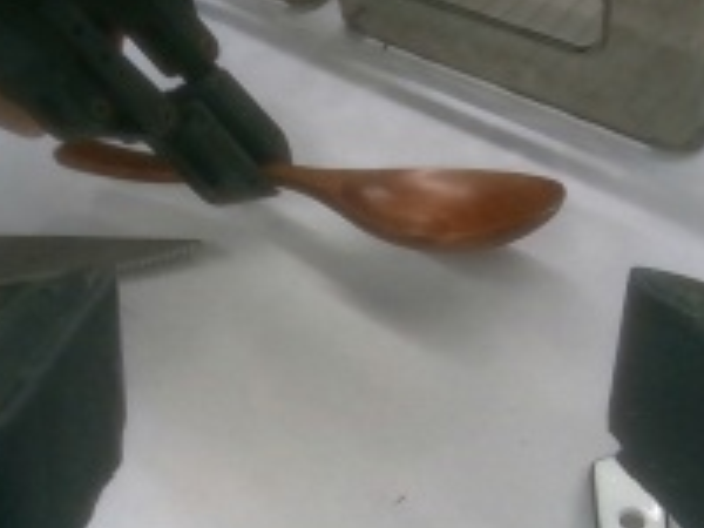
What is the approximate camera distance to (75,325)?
0.081 meters

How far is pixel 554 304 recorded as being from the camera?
23.4 centimetres

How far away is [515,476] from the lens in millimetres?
208

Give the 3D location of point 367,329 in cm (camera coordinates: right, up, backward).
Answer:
(0.4, -2.0, -24.0)

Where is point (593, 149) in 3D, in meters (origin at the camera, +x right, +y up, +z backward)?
(0.081, 0.039, -0.264)

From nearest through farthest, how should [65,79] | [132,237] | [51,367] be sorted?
1. [51,367]
2. [65,79]
3. [132,237]

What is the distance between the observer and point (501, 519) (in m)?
0.202

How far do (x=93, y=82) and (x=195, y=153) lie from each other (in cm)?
3.9

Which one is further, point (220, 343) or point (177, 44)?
point (220, 343)

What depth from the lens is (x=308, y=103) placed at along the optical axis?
0.987 feet

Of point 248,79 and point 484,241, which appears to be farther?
point 248,79

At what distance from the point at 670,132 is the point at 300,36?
15.4 centimetres

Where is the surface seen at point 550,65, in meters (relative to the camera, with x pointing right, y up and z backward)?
(0.065, 0.066, -0.258)

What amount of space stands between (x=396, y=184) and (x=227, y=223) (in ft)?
0.255

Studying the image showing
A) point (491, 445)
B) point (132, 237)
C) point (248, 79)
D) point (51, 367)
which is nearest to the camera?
point (51, 367)

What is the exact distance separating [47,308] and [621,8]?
0.637 ft

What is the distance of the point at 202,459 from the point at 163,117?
101 mm

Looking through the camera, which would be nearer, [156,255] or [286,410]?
[286,410]

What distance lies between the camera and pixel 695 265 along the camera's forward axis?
23.4cm

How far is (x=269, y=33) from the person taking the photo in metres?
0.330

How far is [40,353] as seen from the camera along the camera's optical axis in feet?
0.247

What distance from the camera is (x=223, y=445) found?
0.227m

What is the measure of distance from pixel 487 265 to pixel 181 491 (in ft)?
0.381
